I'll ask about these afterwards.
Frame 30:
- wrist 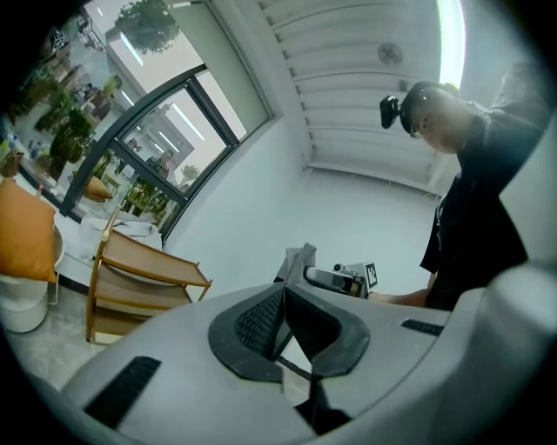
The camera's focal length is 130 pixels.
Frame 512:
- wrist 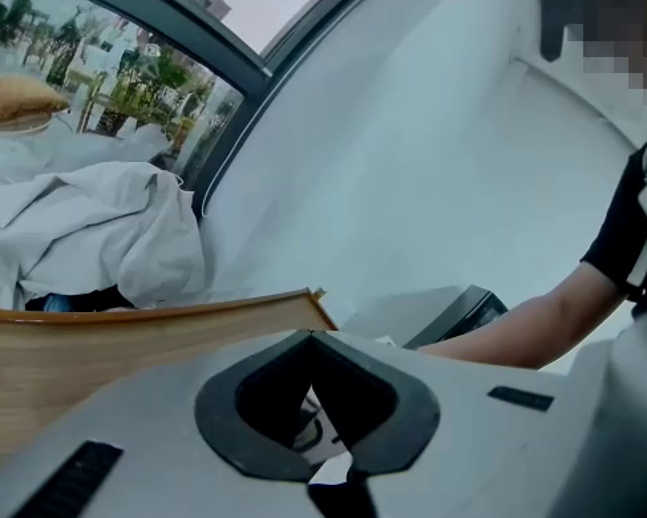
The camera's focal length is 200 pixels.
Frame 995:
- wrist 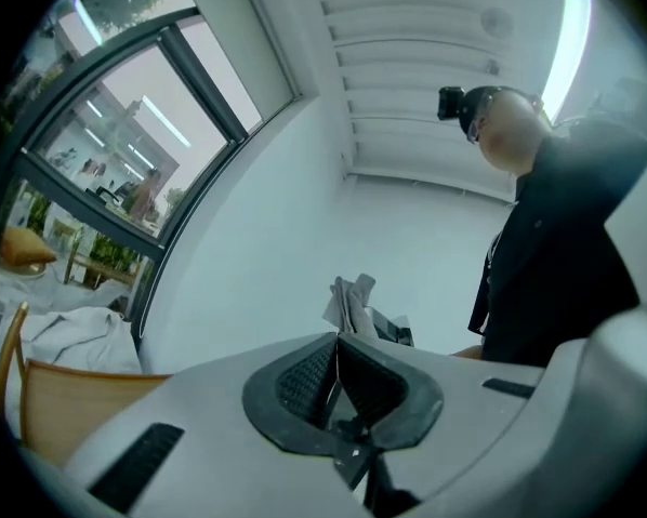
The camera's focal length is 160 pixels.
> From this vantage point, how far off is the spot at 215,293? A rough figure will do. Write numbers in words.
Sixty-nine centimetres.
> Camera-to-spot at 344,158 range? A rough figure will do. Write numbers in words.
One hundred seventy-three centimetres.
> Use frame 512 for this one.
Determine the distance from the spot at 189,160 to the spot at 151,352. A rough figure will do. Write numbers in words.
Seventy-two centimetres.
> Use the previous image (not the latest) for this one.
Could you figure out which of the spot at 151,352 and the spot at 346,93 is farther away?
The spot at 346,93.
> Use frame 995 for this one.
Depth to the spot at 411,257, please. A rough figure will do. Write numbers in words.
One hundred thirty-seven centimetres.
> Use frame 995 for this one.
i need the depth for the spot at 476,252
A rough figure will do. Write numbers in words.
One hundred twenty centimetres.
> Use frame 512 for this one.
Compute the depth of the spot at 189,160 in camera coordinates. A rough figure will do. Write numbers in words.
Sixty-two centimetres.
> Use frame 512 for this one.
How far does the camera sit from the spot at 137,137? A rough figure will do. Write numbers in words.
Forty-four centimetres.
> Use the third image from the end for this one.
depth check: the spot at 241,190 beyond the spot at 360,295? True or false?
True.
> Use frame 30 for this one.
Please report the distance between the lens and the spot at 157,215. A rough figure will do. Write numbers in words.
One hundred fourteen centimetres.
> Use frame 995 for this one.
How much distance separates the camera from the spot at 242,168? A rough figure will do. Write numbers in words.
Seventy-four centimetres.
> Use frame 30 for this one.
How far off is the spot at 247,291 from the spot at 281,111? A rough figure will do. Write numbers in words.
One hundred ninety-four centimetres.
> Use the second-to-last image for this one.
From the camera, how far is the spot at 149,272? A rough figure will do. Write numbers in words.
Thirty-two centimetres.
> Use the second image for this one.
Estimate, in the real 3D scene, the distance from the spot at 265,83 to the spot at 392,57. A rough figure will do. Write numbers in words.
Thirty-five centimetres.
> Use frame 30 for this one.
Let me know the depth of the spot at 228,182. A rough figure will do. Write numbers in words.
One hundred sixteen centimetres.
